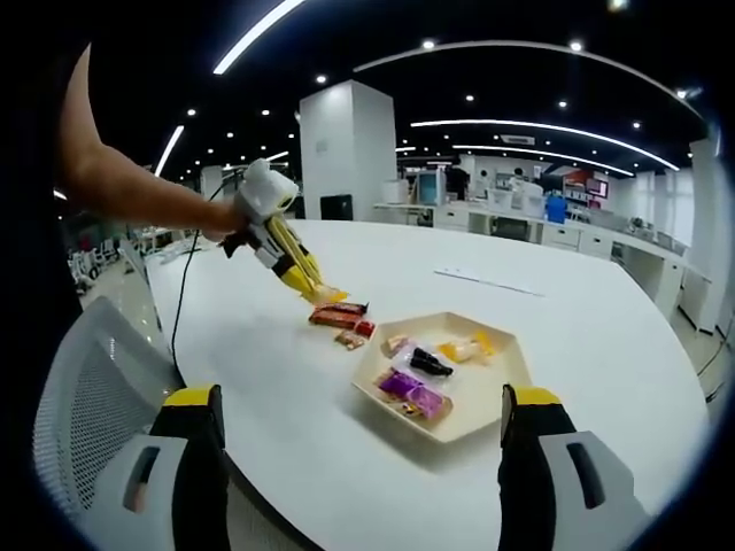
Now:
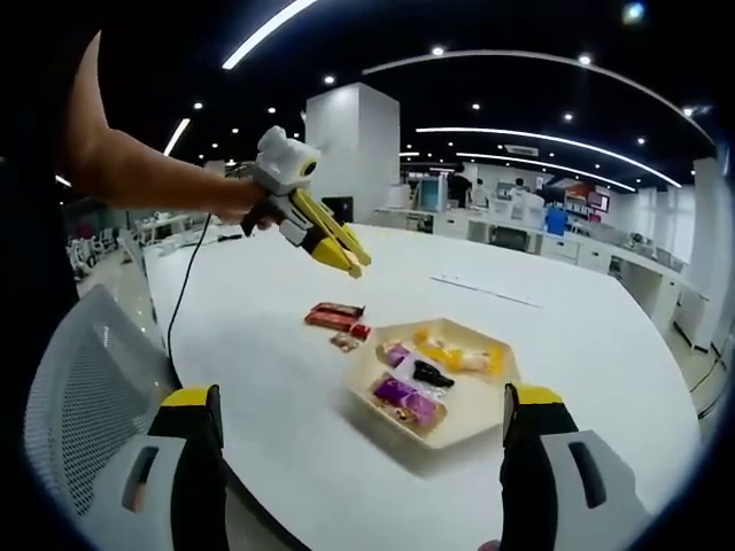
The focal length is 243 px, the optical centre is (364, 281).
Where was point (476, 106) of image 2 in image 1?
[469, 97]
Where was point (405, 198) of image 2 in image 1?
[404, 193]
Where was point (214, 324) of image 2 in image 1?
[218, 328]
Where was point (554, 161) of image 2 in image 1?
[550, 149]
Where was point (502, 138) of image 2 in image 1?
[497, 128]
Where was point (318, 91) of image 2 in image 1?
[311, 91]
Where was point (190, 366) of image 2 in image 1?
[196, 371]
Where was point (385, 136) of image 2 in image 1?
[380, 132]
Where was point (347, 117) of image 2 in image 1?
[341, 116]
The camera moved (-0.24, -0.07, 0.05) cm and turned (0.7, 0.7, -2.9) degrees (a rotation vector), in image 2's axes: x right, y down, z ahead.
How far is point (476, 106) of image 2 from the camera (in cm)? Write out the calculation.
In image 1: (469, 97)
Lens distortion: too large to triangulate
Depth ≈ 321.0 cm
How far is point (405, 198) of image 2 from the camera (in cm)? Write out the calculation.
In image 1: (404, 193)
Lens distortion: small
Without the rotation = (404, 193) rotated by (-0.7, -0.7, 2.9) degrees = (405, 199)
Shift in y = 199 - 198 = 1 px, too small to triangulate
Depth ≈ 280.6 cm
